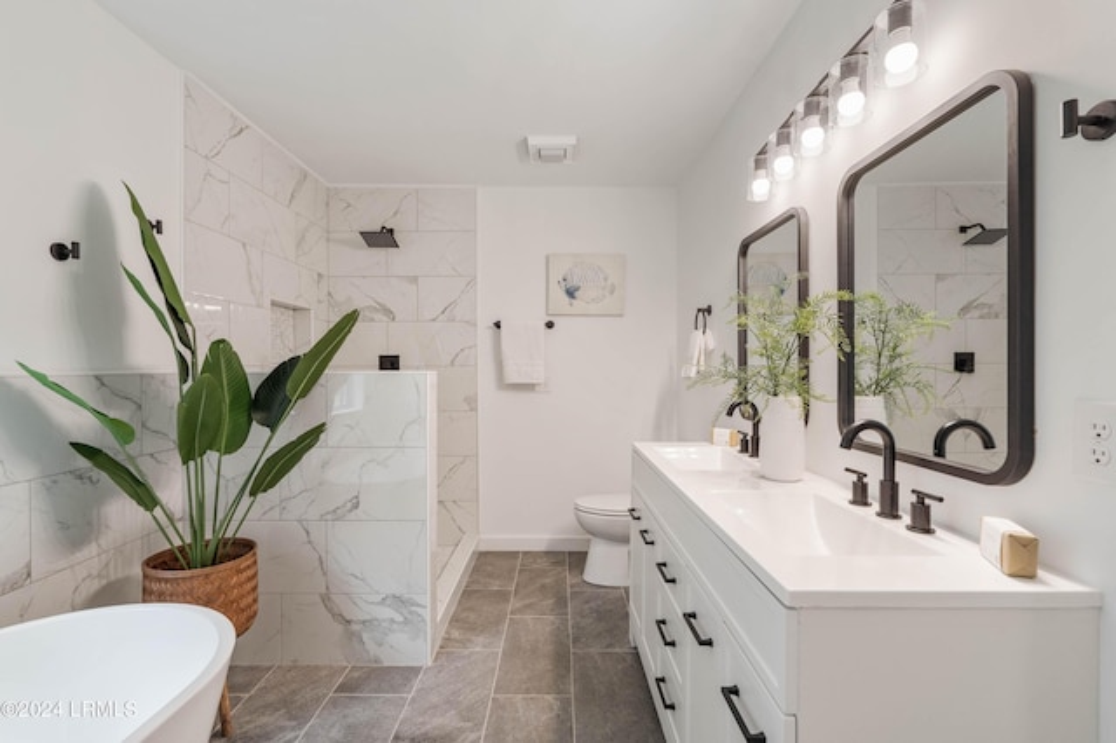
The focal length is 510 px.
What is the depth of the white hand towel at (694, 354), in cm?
260.2
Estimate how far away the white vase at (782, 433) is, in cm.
150.2
